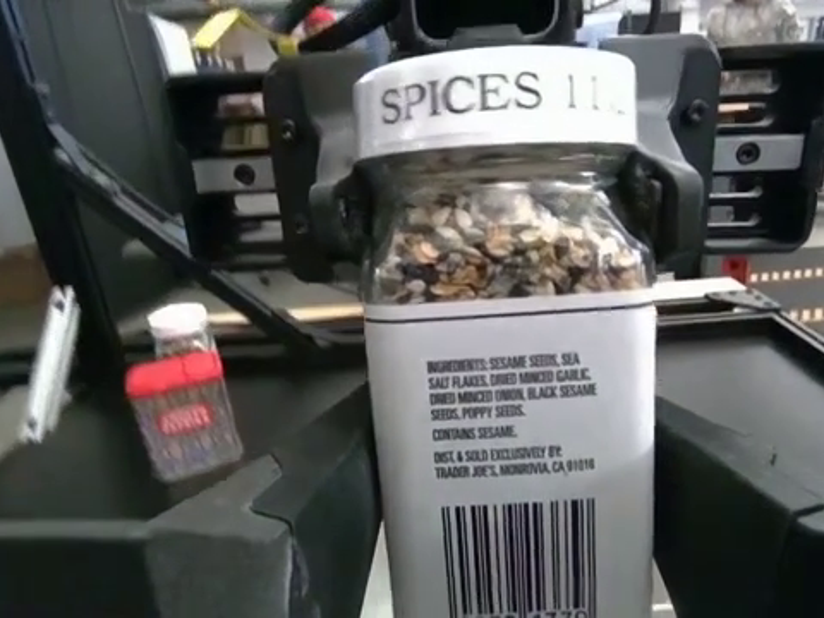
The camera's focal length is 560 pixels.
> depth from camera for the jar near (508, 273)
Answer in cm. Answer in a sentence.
The distance between the lens and the jar near (508, 273) is 7.6cm.
